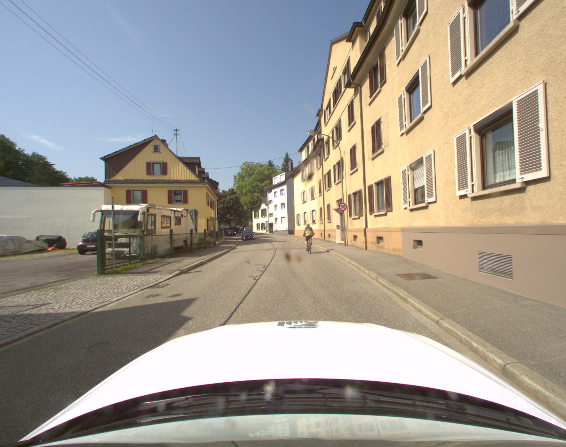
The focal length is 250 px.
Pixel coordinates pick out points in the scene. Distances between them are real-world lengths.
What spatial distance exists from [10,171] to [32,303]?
92656mm

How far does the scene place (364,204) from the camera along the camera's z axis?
14.0 m

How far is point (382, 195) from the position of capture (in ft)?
40.6

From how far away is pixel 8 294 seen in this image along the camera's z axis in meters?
7.03

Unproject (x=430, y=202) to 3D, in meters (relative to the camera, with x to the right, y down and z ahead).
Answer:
(4.62, -0.64, 7.66)

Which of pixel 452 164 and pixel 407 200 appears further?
pixel 407 200

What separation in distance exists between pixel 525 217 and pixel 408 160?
5377 mm

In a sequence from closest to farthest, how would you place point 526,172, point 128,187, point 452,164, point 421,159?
point 526,172
point 452,164
point 421,159
point 128,187

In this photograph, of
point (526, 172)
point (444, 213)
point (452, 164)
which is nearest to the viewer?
point (526, 172)

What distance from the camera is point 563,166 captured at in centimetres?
360

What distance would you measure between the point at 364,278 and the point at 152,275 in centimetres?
761

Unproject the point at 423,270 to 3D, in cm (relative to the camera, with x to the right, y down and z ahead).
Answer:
(413, 137, 717)

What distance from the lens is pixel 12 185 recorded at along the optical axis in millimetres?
26296

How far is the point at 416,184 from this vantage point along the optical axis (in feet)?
29.0

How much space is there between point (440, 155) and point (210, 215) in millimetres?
25771

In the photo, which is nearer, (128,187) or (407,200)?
(407,200)

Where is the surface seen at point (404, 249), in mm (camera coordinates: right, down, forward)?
(4776, 1015, 9629)

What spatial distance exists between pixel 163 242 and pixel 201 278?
886 centimetres

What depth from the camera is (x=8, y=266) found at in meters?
12.3

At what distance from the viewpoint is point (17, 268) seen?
11.7 m

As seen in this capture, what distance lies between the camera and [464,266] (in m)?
5.92

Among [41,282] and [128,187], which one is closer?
[41,282]

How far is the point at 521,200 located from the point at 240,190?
73.7 m
